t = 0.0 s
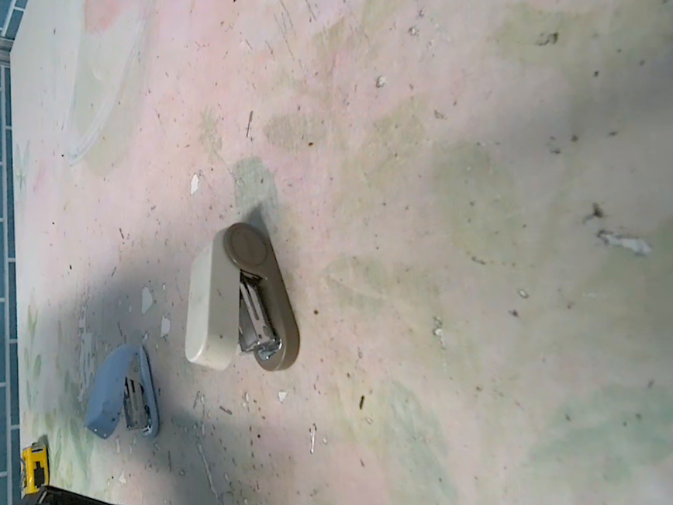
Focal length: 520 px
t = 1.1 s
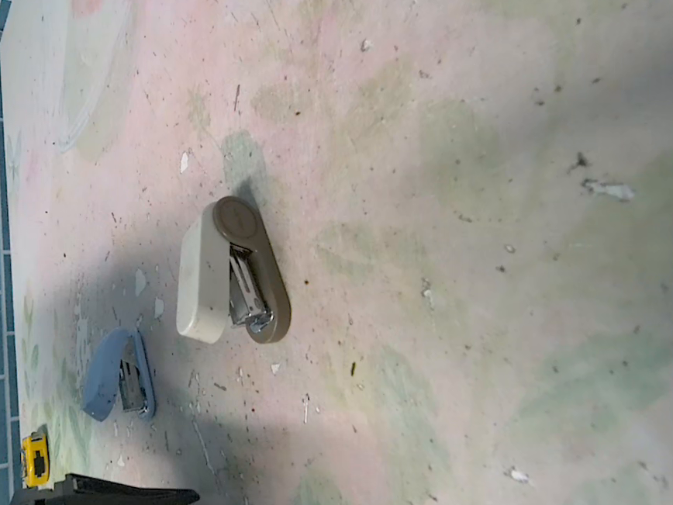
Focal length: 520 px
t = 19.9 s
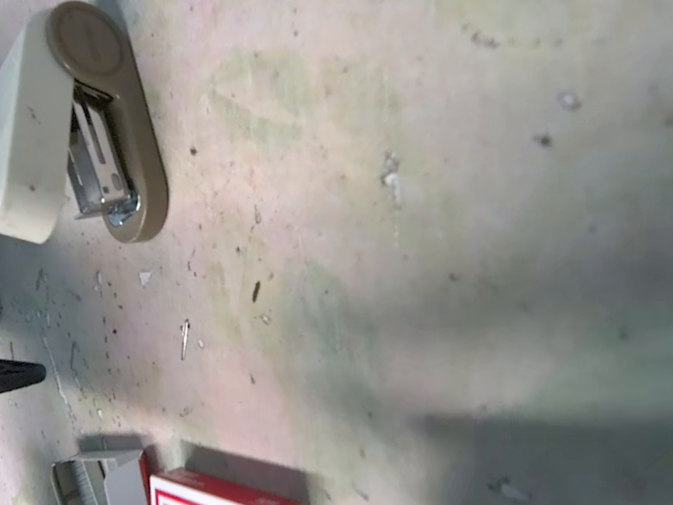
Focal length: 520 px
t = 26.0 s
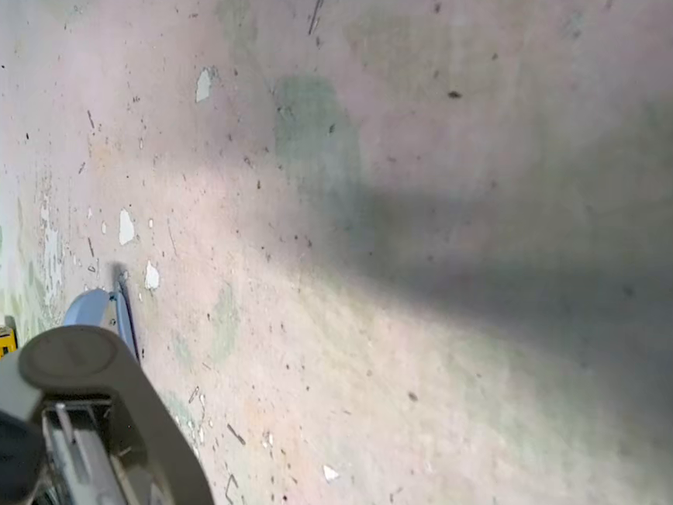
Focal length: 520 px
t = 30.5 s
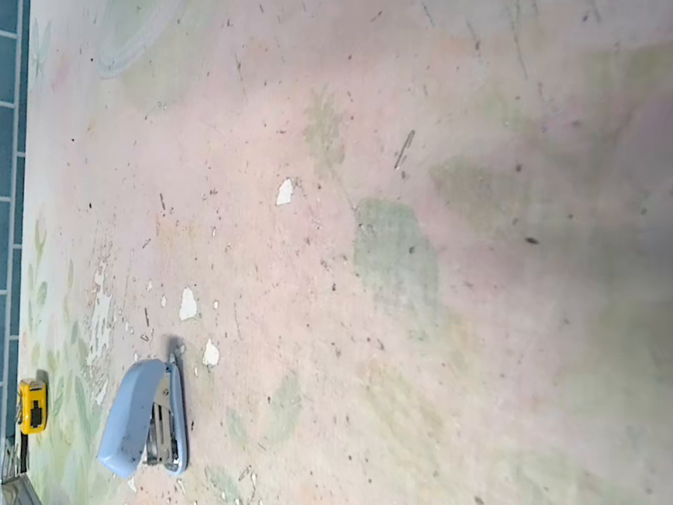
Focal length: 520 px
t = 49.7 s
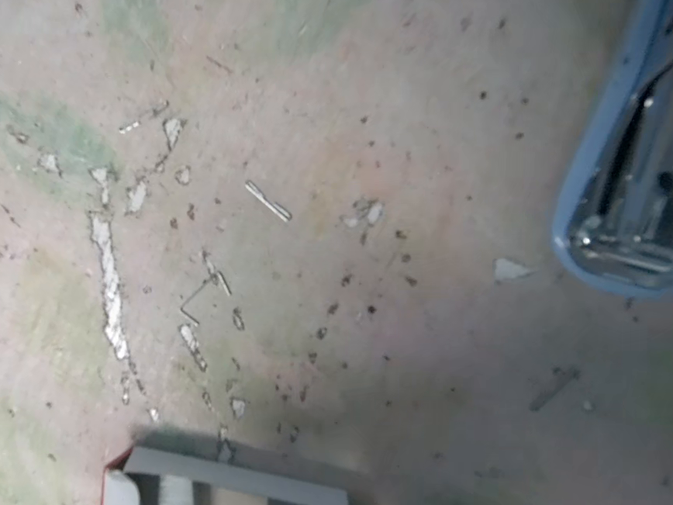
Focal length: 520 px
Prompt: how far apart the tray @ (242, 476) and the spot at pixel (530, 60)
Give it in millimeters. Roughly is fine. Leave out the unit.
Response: 103

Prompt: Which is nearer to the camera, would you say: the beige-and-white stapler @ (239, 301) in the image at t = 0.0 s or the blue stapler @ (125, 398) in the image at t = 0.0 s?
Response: beige-and-white stapler

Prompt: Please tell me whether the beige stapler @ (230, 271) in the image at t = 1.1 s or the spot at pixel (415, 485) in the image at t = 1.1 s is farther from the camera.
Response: beige stapler @ (230, 271) in the image at t = 1.1 s

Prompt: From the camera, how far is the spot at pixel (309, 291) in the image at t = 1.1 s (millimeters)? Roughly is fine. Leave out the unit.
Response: 231

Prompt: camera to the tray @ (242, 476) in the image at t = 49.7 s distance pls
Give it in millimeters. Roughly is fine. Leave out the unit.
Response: 119

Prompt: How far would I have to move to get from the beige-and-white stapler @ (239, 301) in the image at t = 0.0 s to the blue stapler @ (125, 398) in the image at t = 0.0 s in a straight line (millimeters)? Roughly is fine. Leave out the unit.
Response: 161

